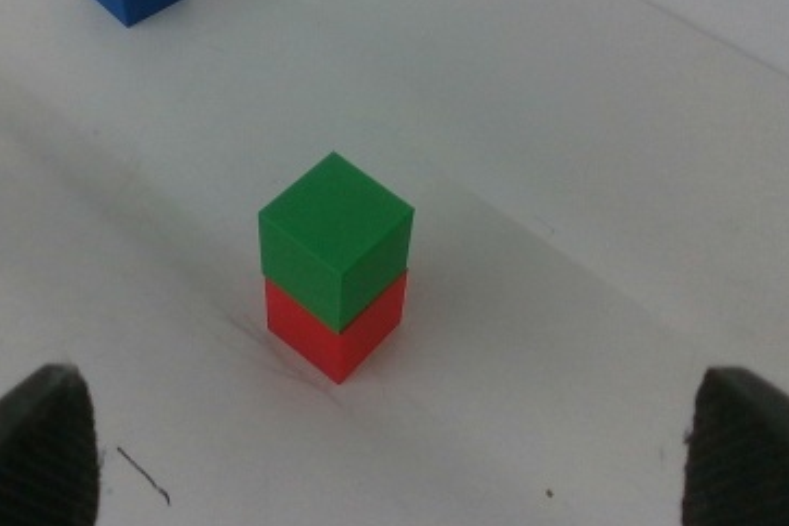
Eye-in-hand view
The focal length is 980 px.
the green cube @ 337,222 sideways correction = 11 mm left
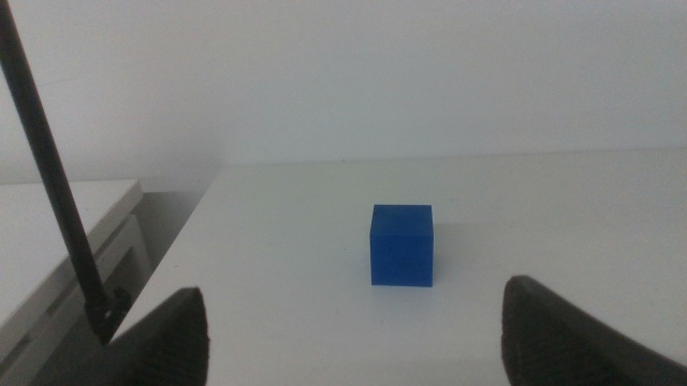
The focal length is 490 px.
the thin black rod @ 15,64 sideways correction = 256 mm left
